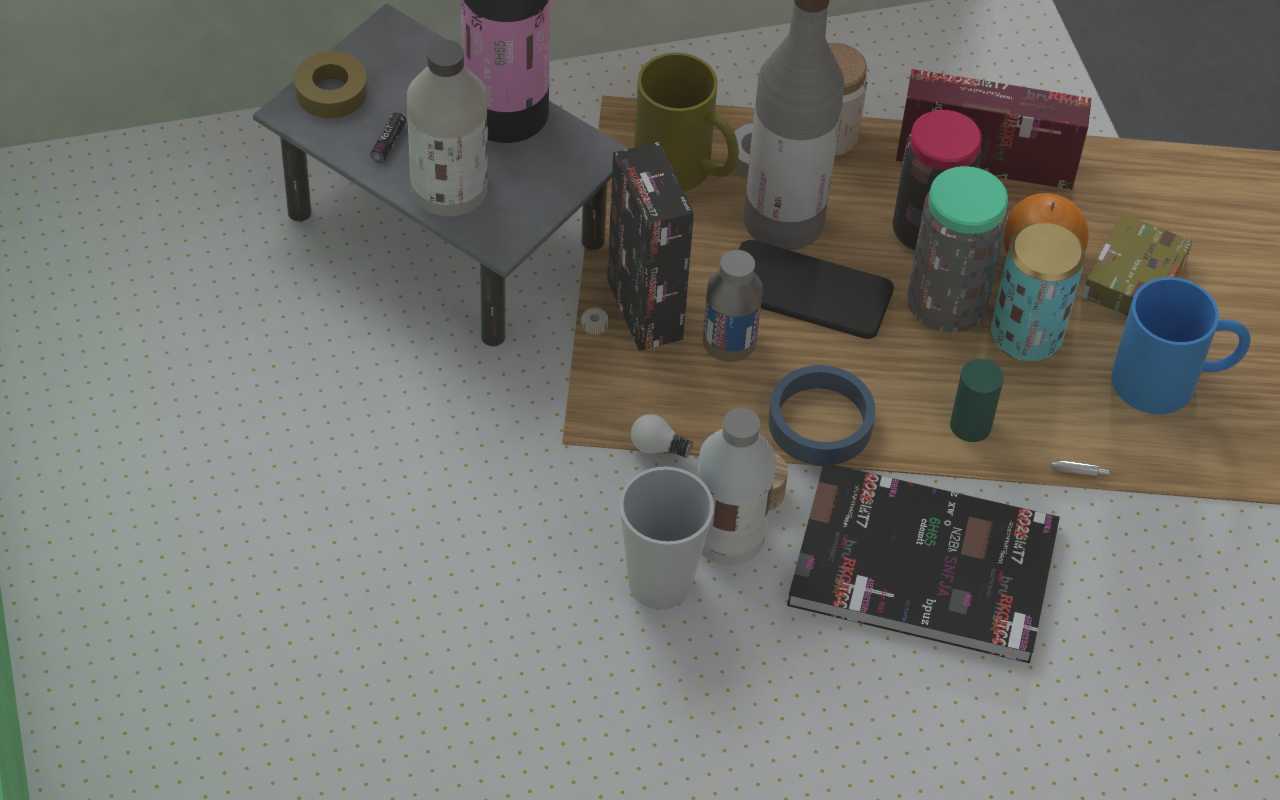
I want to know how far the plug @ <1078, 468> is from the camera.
About 2.33m
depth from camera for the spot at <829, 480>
About 2.30m
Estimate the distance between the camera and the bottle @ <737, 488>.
About 2.18m
